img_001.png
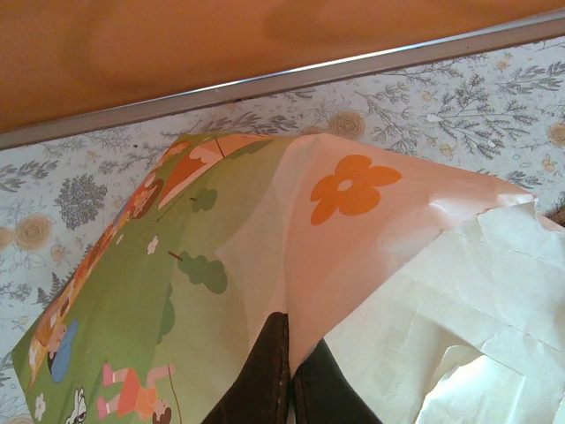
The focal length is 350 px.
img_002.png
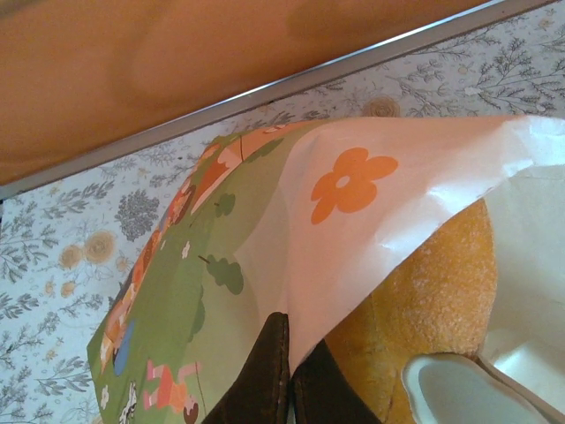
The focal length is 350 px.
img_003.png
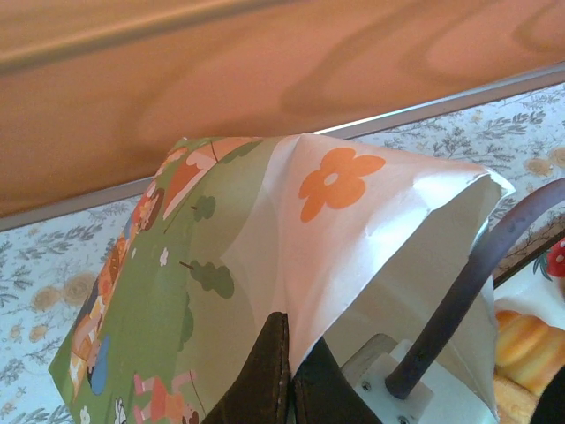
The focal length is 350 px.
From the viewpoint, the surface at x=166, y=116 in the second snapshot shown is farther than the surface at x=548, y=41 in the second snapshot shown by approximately 10.1 cm.
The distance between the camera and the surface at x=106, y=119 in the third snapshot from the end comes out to 41.7 cm.
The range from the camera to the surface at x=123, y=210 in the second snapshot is 41.2 cm.
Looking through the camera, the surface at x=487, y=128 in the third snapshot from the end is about 36.1 cm away.
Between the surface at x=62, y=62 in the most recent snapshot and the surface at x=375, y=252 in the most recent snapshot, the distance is 38.8 cm.
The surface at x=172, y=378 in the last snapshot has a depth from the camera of 14.9 cm.
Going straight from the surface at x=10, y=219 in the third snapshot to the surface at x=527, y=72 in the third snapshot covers 77.9 cm.
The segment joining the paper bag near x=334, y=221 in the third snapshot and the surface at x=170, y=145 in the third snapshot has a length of 40.9 cm.
